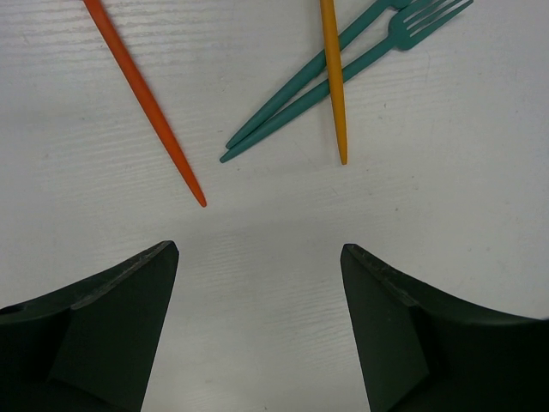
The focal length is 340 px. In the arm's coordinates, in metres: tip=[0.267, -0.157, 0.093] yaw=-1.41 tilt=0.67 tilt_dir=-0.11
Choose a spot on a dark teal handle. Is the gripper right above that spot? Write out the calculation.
Dark teal handle: at (310, 99)
Where the gripper would land: (238, 208)
Offset right in the image ≈ 0.044 m
Offset up in the image ≈ 0.070 m
Image right, in the arm's axes = (cos(yaw), sin(yaw)) = (cos(-1.41), sin(-1.41)) = (0.160, -0.987)
Image up, in the arm's axes = (-sin(yaw), cos(yaw)) = (0.987, 0.160)
Move = offset right · image right + offset up · image up = 0.044 · (0.160, -0.987) + 0.070 · (0.987, 0.160) = (0.076, -0.032) m
Target = tip + move = (0.267, -0.157) + (0.076, -0.032) = (0.343, -0.189) m
Length of the move = √(0.076² + (-0.032)²) = 0.082 m
Lined up (within 0.02 m)? 0.082 ≥ 0.02, so no
